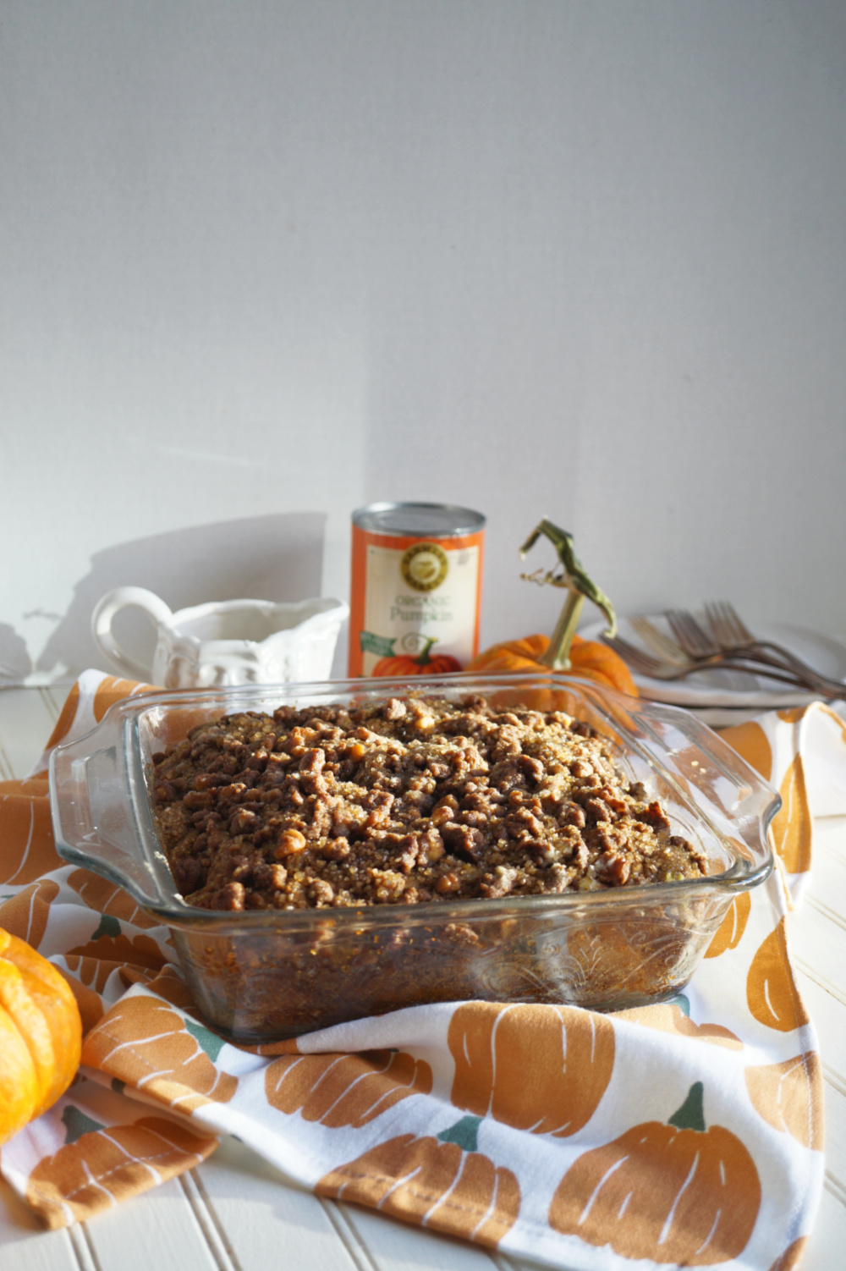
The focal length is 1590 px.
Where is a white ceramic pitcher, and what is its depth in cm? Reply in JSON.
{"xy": [227, 641], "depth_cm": 82.4}
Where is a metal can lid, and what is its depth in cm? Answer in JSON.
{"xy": [418, 520], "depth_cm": 90.2}
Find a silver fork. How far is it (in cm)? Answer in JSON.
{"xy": [691, 666], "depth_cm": 94.7}
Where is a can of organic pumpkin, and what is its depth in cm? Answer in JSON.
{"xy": [414, 589], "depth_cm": 87.1}
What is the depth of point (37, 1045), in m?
0.593
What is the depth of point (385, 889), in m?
0.626
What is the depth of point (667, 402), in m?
0.990
